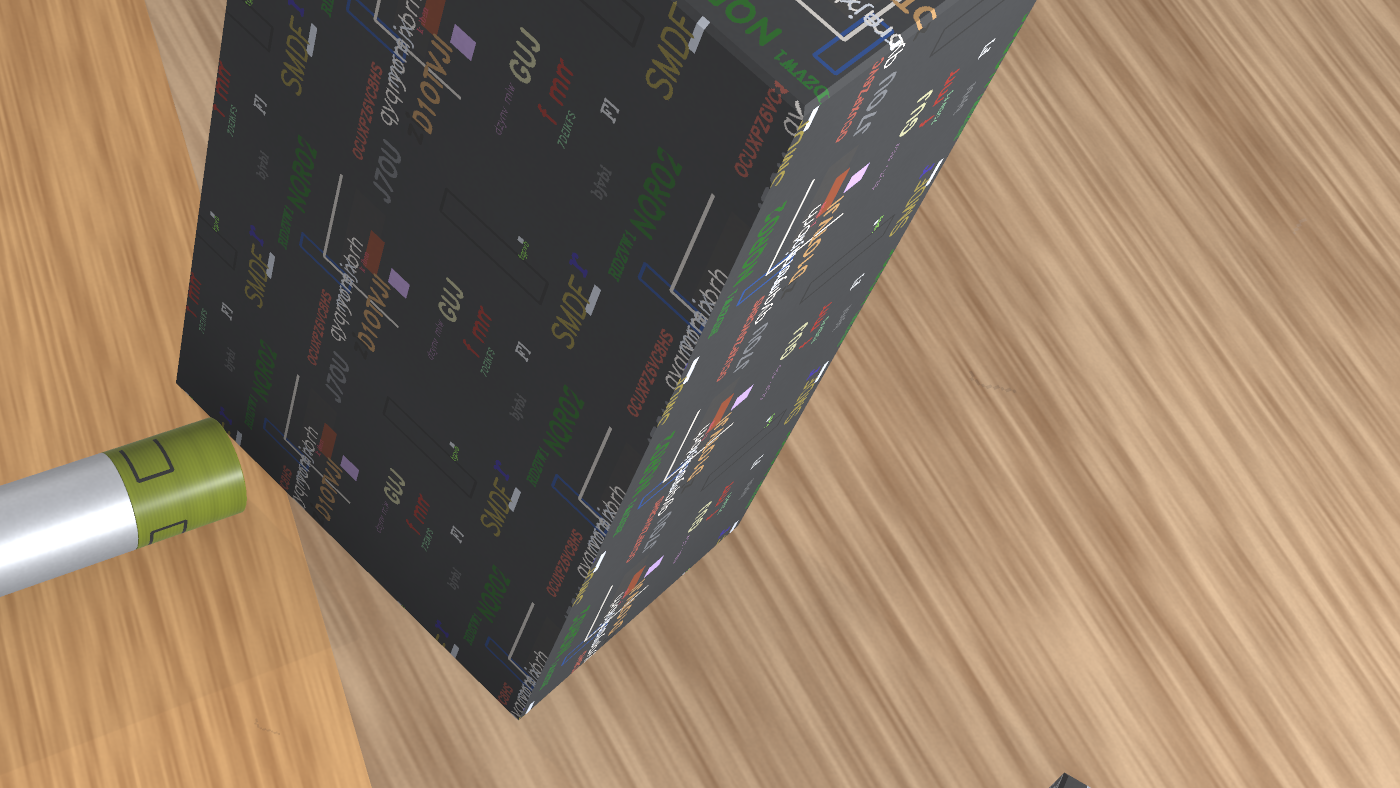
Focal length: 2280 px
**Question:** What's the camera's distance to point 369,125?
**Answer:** Point 369,125 sits about 335 mm away.

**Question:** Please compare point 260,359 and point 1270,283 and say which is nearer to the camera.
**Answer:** Point 260,359.

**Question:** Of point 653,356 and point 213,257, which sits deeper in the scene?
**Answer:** Point 213,257 is farther.

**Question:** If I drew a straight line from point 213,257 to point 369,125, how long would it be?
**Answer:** Approximately 69 mm.

